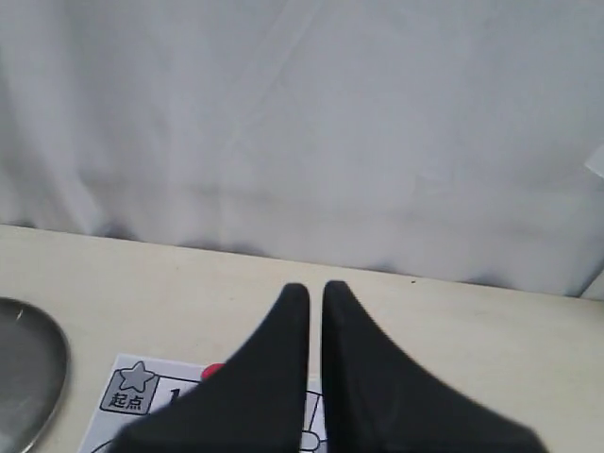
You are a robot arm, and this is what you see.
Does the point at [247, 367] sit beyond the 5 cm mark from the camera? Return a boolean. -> true
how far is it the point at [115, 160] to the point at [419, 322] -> 48.6 cm
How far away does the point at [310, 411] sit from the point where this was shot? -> 54.5 cm
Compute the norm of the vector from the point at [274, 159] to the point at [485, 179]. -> 28.2 cm
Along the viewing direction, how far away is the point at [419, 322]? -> 67.5 cm
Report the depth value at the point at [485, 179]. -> 62.1 cm
